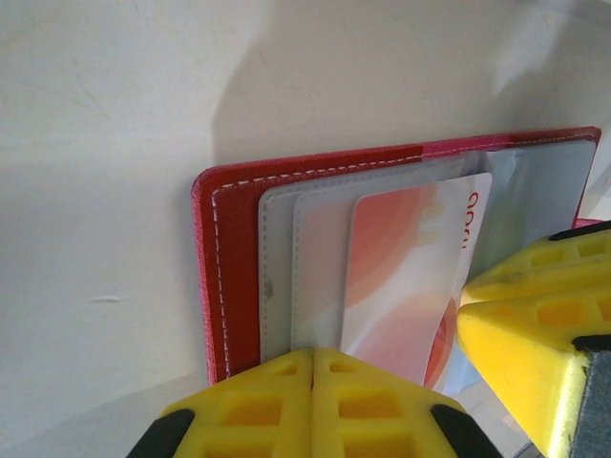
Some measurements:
Operator: Give me the range from the camera to the surface at (280,24). Use centimeters. Reply in plain English.
Robot: Looks like 6.8 cm.
Operator: Give me the range from the camera to the holder seen at (229,277). Use centimeters. Reply in plain English.
Robot: Looks like 7.4 cm.
Operator: Give me the range from the camera to the surface at (138,377). Use centimeters. Reply in plain English.
Robot: Looks like 7.7 cm.
Operator: Give me the range from the camera to the surface at (144,253). Use centimeters. Reply in plain English.
Robot: Looks like 6.9 cm.
Operator: Give me the range from the camera to the surface at (56,230). Use centimeters. Reply in plain English.
Robot: Looks like 5.9 cm.
Operator: Give me the range from the camera to the surface at (258,39). Use centimeters. Reply in plain English.
Robot: Looks like 6.6 cm.
